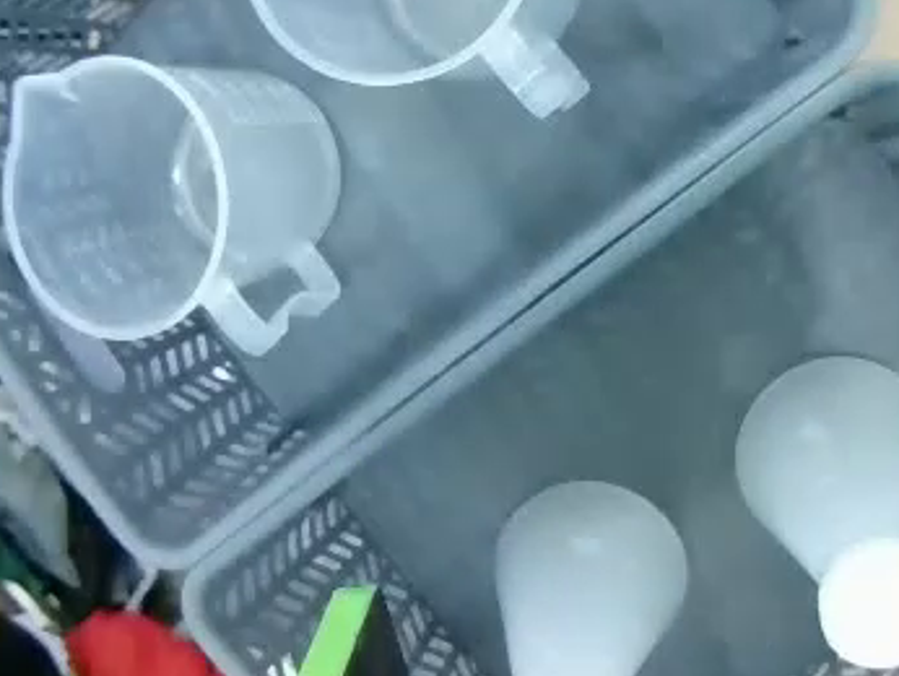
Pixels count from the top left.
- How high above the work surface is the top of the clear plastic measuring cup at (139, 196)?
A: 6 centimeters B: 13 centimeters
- B
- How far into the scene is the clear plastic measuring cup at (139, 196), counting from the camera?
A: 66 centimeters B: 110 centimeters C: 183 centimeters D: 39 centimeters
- D
